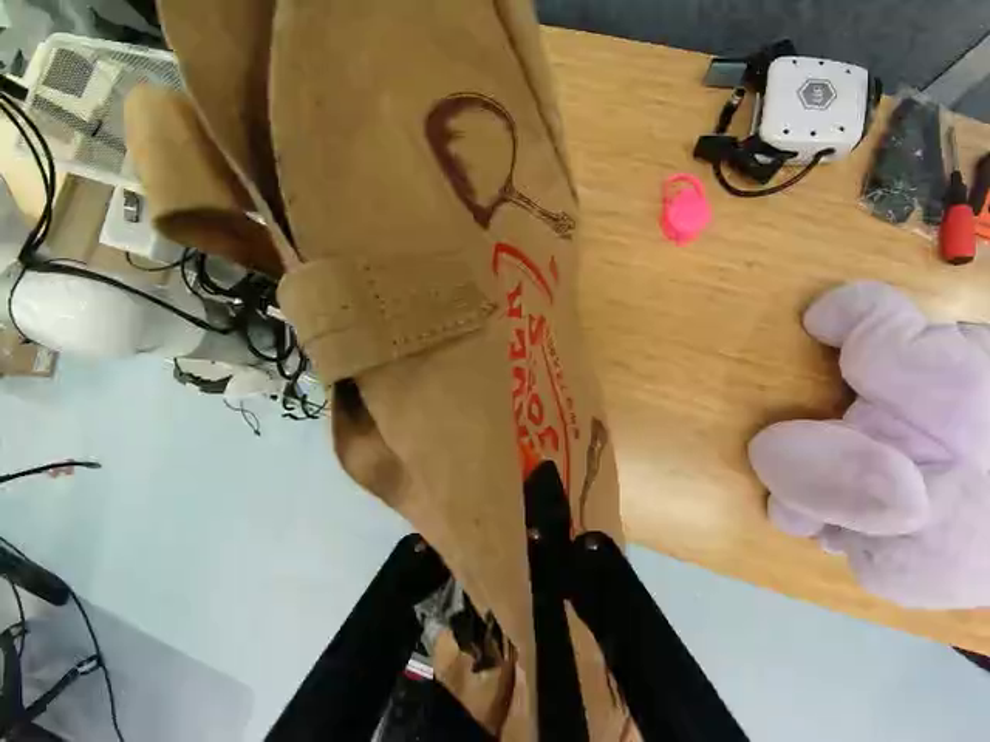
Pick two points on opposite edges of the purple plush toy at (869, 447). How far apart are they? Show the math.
Actual span ≈ 29.5 cm
Edges: (869, 282), (869, 589)
Span in pixels = 589 − 282 = 307 px
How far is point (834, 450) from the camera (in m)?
0.332
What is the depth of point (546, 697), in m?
0.082
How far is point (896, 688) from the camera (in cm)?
96.9
